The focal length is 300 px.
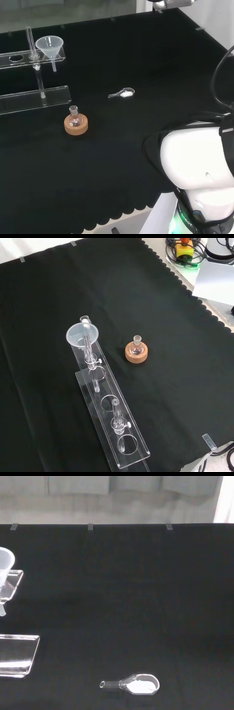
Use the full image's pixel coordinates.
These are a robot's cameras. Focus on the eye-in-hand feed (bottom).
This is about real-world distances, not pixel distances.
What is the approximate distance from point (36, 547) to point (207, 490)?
0.73 m

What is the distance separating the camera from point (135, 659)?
599 millimetres

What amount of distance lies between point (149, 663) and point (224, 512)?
3.127 ft

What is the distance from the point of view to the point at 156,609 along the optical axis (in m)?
0.71

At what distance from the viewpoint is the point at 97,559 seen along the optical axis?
0.87m

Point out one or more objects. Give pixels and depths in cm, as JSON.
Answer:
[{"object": "cloth", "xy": [137, 622], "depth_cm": 67.8}]

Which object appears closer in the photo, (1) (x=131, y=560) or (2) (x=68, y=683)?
(2) (x=68, y=683)

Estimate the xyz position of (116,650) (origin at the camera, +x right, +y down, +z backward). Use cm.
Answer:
(-0.2, 11.9, -61.4)

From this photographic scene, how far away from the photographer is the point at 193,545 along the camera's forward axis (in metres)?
0.94

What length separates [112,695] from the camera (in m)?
0.54

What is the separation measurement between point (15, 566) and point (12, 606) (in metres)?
0.17

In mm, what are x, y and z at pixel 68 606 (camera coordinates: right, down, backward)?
(-118, 32, -711)

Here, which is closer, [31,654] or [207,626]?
[31,654]

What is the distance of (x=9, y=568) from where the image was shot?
0.44 meters

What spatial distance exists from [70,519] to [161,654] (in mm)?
830

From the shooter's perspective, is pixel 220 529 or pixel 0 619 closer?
pixel 0 619

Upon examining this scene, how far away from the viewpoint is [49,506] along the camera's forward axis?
1.22m

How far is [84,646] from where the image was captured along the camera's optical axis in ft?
2.04
